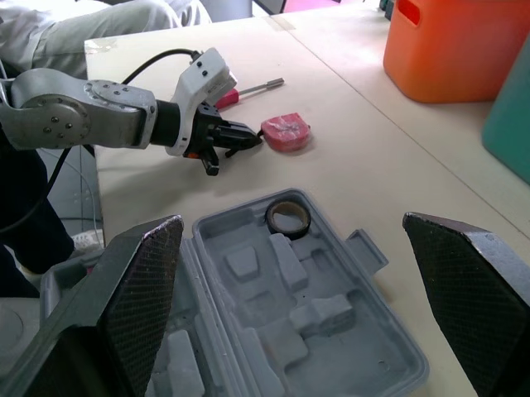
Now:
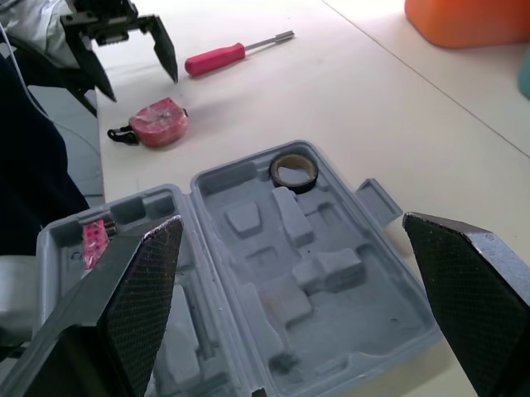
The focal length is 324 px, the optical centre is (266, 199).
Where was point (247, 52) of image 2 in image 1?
[240, 97]
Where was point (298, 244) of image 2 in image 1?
[294, 289]
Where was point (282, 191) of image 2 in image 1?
[278, 237]
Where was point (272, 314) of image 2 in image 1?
[271, 358]
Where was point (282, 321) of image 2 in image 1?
[281, 364]
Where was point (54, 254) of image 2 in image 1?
[57, 296]
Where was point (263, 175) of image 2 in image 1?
[260, 221]
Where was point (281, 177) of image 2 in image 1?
[276, 223]
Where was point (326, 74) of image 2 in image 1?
[314, 121]
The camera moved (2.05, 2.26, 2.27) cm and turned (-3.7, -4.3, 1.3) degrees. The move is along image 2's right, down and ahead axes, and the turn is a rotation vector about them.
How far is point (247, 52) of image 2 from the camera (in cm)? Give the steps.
In image 1: (240, 97)
Lens distortion: small
Corrected for the turn = (240, 97) rotated by (3.7, 4.3, -1.3) degrees = (261, 74)
Shift in y = 74 - 52 = 22 px
Pixels from centre = 74 - 199 = -125 px
Depth = (focal length * move down - pixels from centre * move ahead) / shift = (324 * 2.26 - (-125) * 2.27) / 22 = (732.24 - (-283.75)) / 22 = 1015.99 / 22 = 46.2 cm
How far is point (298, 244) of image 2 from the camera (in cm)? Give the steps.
In image 1: (294, 289)
Lens distortion: small
Corrected for the turn = (294, 289) rotated by (3.7, 4.3, -1.3) degrees = (320, 267)
Shift in y = 267 - 244 = 23 px
Pixels from centre = 267 - 199 = 68 px
Depth = (focal length * move down - pixels from centre * move ahead) / shift = (324 * 2.26 - 68 * 2.27) / 23 = (732.24 - 154.36) / 23 = 577.88 / 23 = 25.1 cm
